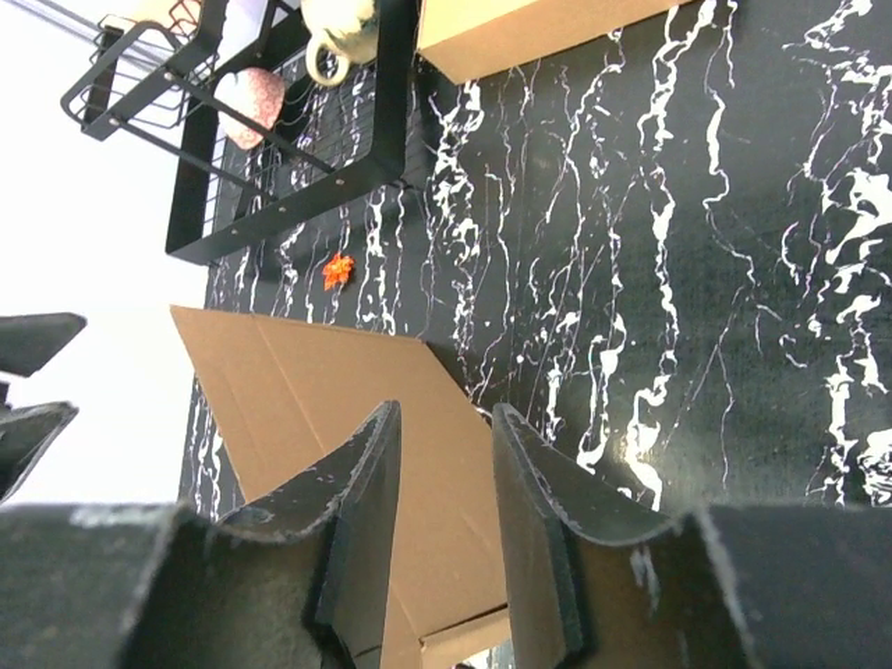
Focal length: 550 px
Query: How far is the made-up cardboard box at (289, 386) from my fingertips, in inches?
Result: 9.5 in
